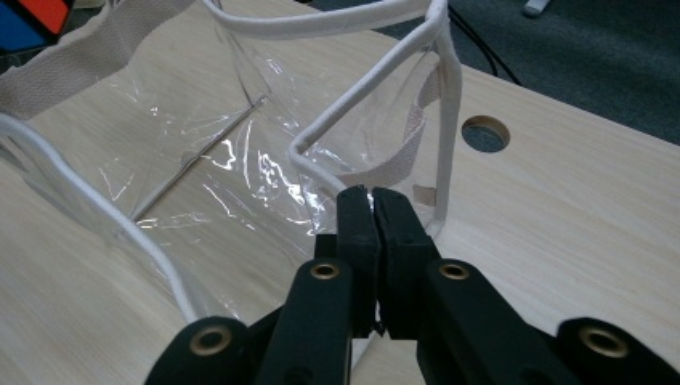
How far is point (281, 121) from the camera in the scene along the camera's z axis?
1.265 feet

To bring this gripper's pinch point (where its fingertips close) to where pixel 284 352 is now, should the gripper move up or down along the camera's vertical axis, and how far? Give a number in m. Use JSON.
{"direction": "down", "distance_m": 0.017}

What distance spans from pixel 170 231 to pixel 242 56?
0.241 meters

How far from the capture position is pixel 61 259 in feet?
1.048

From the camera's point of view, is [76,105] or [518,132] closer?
[518,132]

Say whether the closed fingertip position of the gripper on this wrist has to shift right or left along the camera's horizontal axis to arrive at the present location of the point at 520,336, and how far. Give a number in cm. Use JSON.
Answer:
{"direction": "right", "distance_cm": 1.9}

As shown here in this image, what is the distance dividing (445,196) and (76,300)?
1.068 feet

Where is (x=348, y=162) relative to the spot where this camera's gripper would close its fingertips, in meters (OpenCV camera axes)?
(0.001, -0.036, 0.243)

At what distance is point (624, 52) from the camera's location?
4.184 feet

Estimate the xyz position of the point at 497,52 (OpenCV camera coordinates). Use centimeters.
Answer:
(59.9, -53.0, 131.1)

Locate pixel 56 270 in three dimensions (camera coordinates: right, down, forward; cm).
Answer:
(-25.7, 7.1, 31.4)

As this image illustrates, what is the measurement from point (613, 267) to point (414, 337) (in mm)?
302

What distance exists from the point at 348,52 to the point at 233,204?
241mm

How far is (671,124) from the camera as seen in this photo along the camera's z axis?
1.117 meters

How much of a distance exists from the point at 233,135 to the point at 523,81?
3.939 ft

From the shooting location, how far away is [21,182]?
0.364m

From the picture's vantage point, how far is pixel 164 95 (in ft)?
1.363

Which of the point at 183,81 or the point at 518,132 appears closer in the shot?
the point at 518,132

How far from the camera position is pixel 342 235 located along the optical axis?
80 mm

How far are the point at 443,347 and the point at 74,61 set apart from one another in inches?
9.92

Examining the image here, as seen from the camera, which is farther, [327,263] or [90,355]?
[90,355]

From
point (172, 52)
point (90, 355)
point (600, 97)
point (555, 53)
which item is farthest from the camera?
point (555, 53)

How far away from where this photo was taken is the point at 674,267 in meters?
0.288

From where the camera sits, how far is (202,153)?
1.211 ft

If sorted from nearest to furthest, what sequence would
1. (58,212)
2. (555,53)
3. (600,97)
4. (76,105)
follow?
1. (58,212)
2. (76,105)
3. (600,97)
4. (555,53)

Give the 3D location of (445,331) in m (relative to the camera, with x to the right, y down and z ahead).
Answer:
(0.019, 0.025, 0.061)

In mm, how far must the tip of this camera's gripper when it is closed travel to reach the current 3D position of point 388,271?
37
